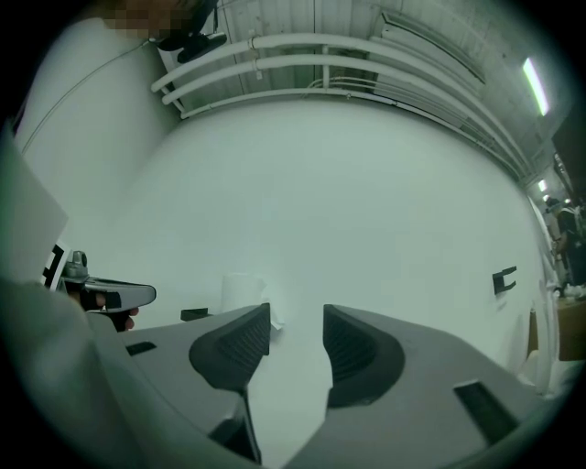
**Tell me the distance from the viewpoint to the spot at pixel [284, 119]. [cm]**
about 71.7 centimetres

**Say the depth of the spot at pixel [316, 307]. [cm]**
about 31.2 centimetres

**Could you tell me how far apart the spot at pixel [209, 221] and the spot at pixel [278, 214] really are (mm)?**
about 241 millimetres

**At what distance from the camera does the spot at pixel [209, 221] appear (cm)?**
about 42.5 centimetres

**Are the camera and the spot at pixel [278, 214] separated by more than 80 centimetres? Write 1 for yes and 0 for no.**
0

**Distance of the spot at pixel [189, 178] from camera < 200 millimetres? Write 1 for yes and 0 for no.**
0

